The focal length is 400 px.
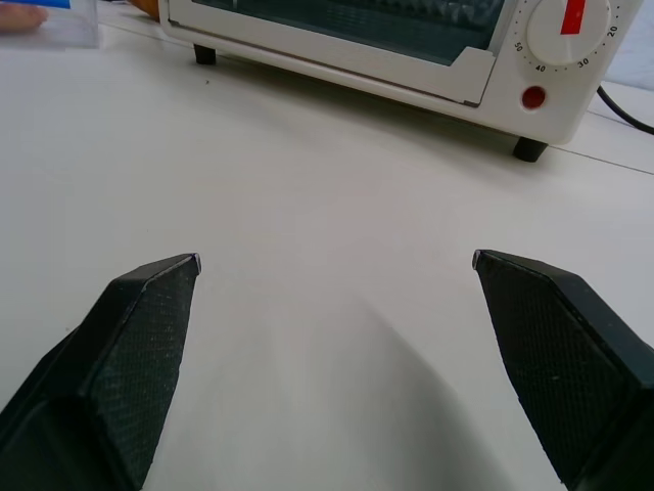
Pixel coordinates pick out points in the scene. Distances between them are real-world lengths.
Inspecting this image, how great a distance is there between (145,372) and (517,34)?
24.6 cm

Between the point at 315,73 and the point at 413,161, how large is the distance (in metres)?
0.106

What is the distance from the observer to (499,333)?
91mm

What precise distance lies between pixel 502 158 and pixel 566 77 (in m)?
0.058

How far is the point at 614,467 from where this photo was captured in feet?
0.194

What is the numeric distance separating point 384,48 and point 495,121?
85 mm

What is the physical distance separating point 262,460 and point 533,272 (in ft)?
0.231

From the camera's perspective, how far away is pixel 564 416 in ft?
0.220

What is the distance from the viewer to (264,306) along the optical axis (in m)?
0.126

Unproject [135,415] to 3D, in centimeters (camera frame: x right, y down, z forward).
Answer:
(-3.1, 2.9, 6.7)

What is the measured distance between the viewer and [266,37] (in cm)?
28.9

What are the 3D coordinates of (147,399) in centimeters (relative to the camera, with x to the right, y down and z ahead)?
(-3.1, 2.8, 7.1)

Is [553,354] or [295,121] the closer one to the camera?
[553,354]

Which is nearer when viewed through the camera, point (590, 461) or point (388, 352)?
point (590, 461)

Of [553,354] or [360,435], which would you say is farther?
[360,435]

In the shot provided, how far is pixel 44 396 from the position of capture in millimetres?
55

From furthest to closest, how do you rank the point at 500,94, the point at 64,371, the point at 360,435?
the point at 500,94
the point at 360,435
the point at 64,371

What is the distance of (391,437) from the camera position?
98 millimetres

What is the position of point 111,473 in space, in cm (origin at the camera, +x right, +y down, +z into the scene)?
(-3.2, 3.5, 6.1)

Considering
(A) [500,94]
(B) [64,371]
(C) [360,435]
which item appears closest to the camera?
(B) [64,371]

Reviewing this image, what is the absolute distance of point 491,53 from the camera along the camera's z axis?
23.3 centimetres

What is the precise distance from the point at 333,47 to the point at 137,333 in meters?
0.254

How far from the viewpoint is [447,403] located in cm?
10.7
